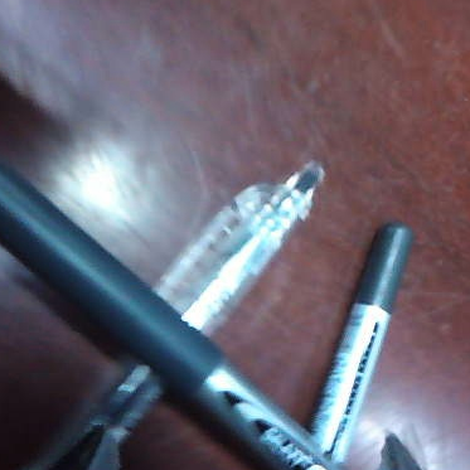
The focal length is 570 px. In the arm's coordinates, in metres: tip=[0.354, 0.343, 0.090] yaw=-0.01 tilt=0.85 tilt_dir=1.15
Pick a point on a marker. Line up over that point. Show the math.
Marker: at (127, 321)
Going straight down, the gripper lands at: (223, 431)
Error right in the picture ≈ -0.020 m
Error up in the picture ≈ 0.020 m
Picture right, in the arm's axes = (cos(yaw), sin(yaw)) = (cos(-0.01), sin(-0.01)) = (1.000, -0.010)
Picture up, in the arm's axes = (-sin(yaw), cos(yaw)) = (0.010, 1.000)
Move = error right × picture right + error up × picture up = -0.020 × (1.000, -0.010) + 0.020 × (0.010, 1.000) = (-0.020, 0.020) m
New position = tip + move = (0.354, 0.343) + (-0.020, 0.020) = (0.334, 0.363) m
Distance to move = √((-0.020)² + 0.020²) = 0.028 m
Lined up to begin with (within 0.02 m)? 0.028 ≥ 0.02, so no
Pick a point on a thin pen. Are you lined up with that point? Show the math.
Thin pen: at (359, 347)
Going straight down, the gripper lands at: (223, 431)
Error right in the picture ≈ 0.036 m
Error up in the picture ≈ 0.016 m
Picture right, in the arm's axes = (cos(yaw), sin(yaw)) = (cos(-0.01), sin(-0.01)) = (1.000, -0.010)
Picture up, in the arm's axes = (-sin(yaw), cos(yaw)) = (0.010, 1.000)
Move = error right × picture right + error up × picture up = 0.036 × (1.000, -0.010) + 0.016 × (0.010, 1.000) = (0.036, 0.016) m
New position = tip + move = (0.354, 0.343) + (0.036, 0.016) = (0.390, 0.359) m
Distance to move = √(0.036² + 0.016²) = 0.039 m
Lined up (within 0.02 m)? 0.039 ≥ 0.02, so no
